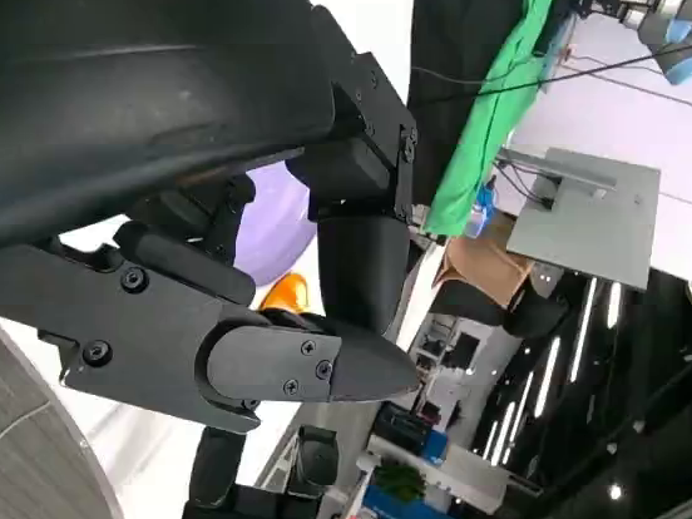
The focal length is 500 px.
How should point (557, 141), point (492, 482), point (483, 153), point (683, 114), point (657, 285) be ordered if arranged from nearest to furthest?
point (483, 153)
point (683, 114)
point (557, 141)
point (657, 285)
point (492, 482)

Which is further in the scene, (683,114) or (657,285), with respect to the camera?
(657,285)

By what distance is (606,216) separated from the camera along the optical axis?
52.89 inches

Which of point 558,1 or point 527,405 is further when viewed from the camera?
point 527,405

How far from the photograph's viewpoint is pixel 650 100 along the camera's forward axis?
1891mm

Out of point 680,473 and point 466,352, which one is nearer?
point 680,473

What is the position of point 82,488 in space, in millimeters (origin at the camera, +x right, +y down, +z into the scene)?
(-815, 710, 1494)

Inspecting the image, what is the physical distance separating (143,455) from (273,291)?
0.18 m

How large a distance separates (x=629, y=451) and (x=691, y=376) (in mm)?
678

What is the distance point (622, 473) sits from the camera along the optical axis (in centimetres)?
345.6

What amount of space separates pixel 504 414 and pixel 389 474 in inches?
55.30

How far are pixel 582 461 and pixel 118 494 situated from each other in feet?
14.76

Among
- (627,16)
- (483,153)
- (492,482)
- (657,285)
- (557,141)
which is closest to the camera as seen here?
(483,153)

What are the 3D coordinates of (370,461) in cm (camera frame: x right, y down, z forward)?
(26.5, 221.4, 534.1)

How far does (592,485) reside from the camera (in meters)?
3.68

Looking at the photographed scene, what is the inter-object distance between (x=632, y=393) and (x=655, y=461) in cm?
66.1

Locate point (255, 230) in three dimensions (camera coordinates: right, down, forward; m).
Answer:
(-0.075, -0.024, 0.409)

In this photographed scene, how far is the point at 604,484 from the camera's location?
358.7cm

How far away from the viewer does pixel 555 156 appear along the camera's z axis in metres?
1.55

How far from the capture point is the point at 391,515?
16.728 ft

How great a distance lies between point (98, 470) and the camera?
33.1 centimetres

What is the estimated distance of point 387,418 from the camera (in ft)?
18.08

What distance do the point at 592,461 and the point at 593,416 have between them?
1.833 feet
